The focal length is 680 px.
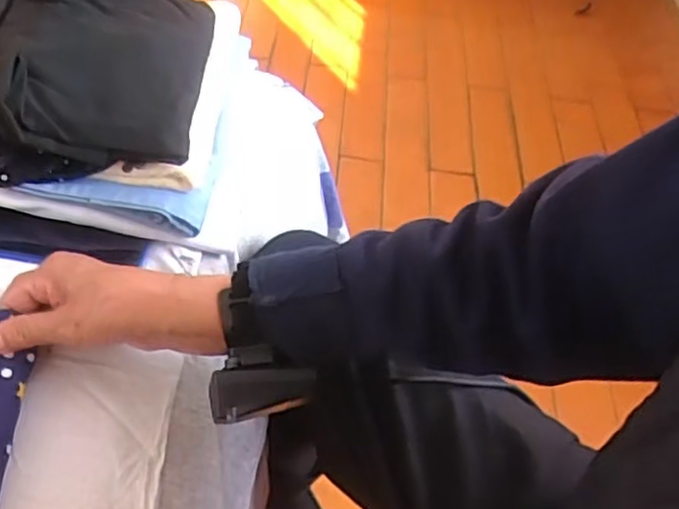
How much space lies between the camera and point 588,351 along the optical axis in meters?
0.40

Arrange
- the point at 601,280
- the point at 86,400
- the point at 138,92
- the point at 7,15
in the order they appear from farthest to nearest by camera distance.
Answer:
the point at 7,15 > the point at 138,92 > the point at 86,400 > the point at 601,280

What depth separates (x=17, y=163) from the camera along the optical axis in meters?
0.50

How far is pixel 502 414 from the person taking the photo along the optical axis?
53.7cm

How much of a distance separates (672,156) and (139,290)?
11.58 inches

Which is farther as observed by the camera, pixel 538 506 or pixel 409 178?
pixel 409 178

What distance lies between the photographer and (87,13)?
571 millimetres

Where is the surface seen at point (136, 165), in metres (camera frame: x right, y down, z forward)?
(-0.162, -0.070, 0.514)

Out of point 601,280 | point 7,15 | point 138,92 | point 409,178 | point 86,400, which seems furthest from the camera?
point 409,178

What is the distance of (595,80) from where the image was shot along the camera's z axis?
163.9cm

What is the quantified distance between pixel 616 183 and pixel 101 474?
345 millimetres

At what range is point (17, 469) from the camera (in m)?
0.41

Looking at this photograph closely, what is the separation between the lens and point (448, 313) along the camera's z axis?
16.09 inches

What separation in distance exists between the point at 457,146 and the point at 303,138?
65.2 cm

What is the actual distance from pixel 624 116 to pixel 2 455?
1.50 metres

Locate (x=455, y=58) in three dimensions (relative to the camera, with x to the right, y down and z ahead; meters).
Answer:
(0.243, -0.440, 1.587)

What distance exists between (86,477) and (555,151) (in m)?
1.32

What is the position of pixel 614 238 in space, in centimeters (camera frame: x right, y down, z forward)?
(12.2, -0.8, 34.4)

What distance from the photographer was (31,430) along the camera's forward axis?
0.43m

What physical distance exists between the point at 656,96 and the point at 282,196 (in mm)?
1077

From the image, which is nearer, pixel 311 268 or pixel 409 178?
pixel 311 268

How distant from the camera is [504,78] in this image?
1591 mm

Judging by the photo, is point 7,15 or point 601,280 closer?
point 601,280
